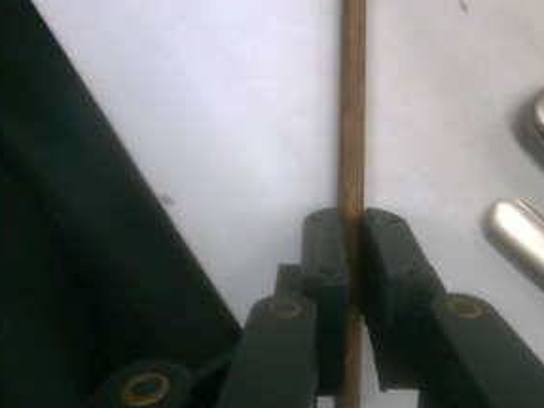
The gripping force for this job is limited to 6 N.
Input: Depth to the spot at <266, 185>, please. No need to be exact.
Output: 4 inches.
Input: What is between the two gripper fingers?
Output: a thin brown stick
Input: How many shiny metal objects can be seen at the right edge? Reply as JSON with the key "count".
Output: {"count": 2}
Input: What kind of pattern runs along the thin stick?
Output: wood grain
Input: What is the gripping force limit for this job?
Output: The gripping force limit is 6 N.
